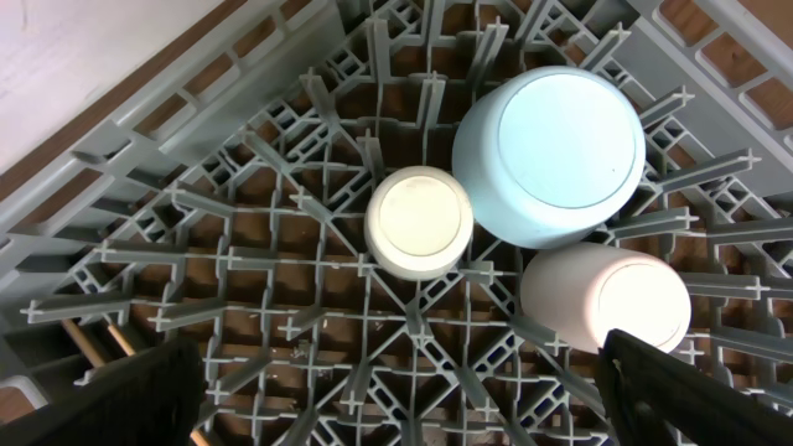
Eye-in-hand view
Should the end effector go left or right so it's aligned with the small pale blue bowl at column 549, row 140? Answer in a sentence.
The answer is right.
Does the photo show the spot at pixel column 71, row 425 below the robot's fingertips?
Yes.
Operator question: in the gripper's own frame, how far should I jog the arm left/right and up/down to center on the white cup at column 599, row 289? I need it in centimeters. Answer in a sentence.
Move the gripper 11.2 cm right and 5.4 cm down.
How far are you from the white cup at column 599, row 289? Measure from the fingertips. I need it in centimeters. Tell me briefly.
Around 16.8 cm, I'd say.
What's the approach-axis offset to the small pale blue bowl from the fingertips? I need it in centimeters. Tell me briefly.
Close to 15.9 cm.
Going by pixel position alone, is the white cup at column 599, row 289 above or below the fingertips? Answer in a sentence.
The white cup at column 599, row 289 appears above the fingertips in the photo.
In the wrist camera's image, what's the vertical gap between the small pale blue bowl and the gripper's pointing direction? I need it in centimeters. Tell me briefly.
Just 1.7 cm up.
